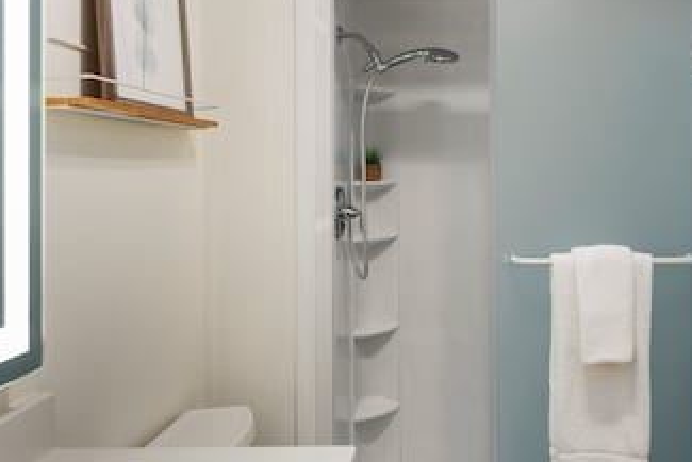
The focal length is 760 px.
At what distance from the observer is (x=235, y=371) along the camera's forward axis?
2.25 metres

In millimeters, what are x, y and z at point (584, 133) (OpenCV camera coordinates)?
(685, -282, 2107)

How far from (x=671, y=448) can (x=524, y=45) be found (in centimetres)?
124

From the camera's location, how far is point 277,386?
223 centimetres

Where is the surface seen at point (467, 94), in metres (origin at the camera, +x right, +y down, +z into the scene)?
(0.50, -0.55, 3.05)

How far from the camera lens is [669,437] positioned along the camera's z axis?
6.84 feet

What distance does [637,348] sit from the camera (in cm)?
202

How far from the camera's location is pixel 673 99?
2.06 m

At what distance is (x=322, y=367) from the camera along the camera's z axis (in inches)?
87.9

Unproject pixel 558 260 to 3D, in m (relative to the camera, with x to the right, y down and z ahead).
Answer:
(0.60, 0.08, 2.08)

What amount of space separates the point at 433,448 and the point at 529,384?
41.9 inches

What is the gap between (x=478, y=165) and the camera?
305 centimetres

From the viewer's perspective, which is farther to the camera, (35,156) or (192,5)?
(192,5)

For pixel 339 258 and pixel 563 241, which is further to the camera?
pixel 339 258

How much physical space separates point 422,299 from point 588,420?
1162mm

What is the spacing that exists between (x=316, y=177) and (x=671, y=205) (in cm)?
102

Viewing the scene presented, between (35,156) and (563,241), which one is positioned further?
(563,241)

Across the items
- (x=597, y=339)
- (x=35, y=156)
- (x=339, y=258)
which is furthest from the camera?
(x=339, y=258)

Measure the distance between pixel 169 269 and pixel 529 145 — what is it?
1027mm

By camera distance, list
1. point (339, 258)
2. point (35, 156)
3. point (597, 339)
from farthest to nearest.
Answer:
point (339, 258) > point (597, 339) > point (35, 156)

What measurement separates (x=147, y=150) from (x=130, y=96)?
22cm

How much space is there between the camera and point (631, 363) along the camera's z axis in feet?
6.65

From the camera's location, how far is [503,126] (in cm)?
215
